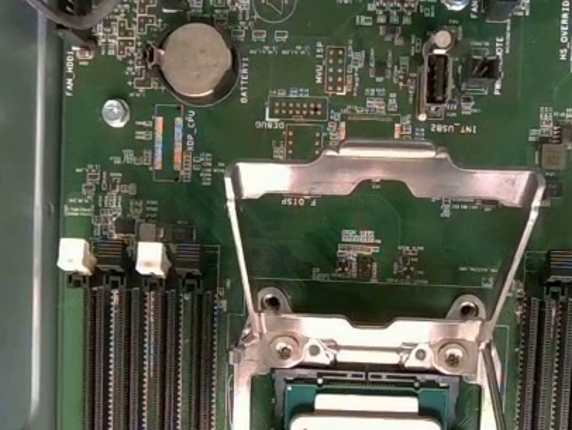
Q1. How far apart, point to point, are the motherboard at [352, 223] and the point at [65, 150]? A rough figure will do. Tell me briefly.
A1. That's roughly 9 cm.

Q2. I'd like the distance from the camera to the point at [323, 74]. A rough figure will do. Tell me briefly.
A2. Looks like 16 cm.

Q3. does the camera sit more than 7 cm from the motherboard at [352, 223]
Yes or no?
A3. yes

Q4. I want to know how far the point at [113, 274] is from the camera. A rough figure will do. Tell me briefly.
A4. The depth is 15 cm.

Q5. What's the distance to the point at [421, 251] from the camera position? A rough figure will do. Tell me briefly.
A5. 16 cm, roughly.

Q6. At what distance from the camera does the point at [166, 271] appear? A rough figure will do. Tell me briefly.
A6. Maybe 15 cm.

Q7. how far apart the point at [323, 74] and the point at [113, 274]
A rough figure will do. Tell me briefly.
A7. Estimated: 8 cm.

